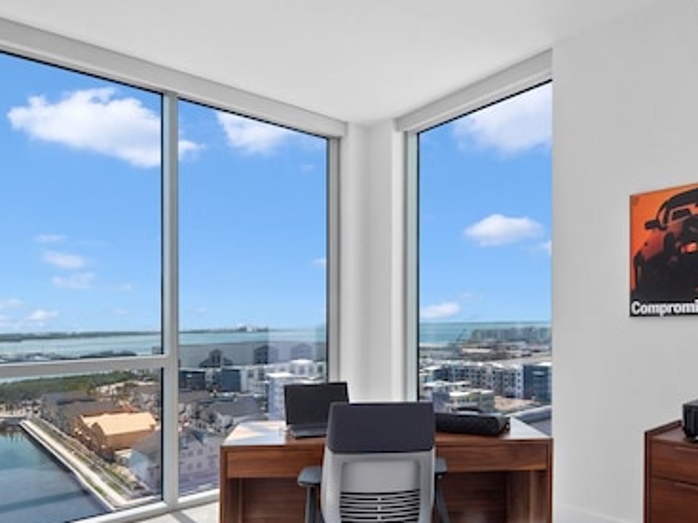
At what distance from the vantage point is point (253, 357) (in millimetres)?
4767

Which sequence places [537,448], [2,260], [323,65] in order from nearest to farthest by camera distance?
[537,448], [2,260], [323,65]

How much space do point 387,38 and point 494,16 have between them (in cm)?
66

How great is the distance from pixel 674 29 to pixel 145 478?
14.1 feet

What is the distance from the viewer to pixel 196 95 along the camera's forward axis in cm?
438

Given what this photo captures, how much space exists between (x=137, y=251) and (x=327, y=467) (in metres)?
2.51

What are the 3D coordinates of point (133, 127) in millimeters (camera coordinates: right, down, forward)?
(-1485, -904, 4166)

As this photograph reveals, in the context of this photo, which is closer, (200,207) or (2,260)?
(2,260)

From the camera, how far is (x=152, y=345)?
4.12 m

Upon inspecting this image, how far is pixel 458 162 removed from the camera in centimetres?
490

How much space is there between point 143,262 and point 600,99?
124 inches

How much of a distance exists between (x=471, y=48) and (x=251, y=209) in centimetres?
205

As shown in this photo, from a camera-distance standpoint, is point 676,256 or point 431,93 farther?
point 431,93

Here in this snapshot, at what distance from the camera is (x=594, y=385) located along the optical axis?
352 cm

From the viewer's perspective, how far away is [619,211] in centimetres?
348

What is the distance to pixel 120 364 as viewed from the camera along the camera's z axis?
3.89 m

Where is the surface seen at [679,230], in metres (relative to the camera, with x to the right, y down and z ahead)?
(1.78, -0.16, 3.15)

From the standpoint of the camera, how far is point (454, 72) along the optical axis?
14.2 ft

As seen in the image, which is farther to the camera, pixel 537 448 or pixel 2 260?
pixel 2 260

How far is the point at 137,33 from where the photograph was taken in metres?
3.70

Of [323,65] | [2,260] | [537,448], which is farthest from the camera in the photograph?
[323,65]

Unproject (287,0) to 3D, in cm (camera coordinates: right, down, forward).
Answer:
(-34, -141, 337)

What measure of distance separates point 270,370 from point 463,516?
2180 millimetres
